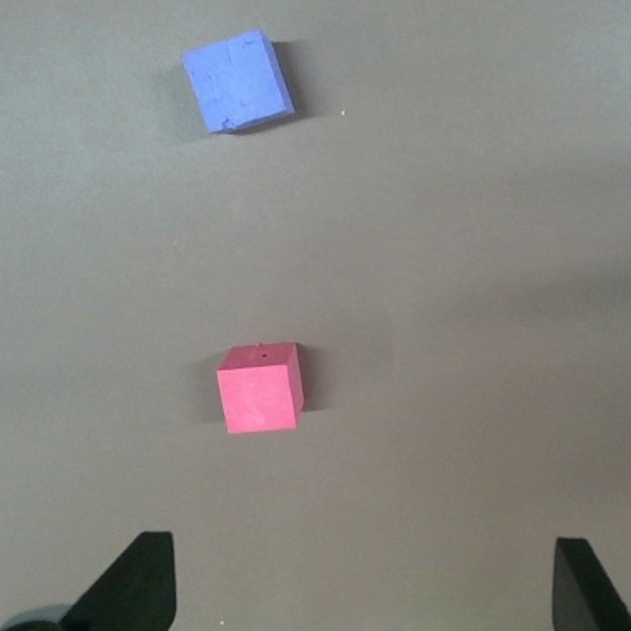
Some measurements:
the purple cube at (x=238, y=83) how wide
2.7 inches

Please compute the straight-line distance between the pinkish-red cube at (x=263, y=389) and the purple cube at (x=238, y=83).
9.5 inches

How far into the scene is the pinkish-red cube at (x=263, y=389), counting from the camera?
21.4 inches

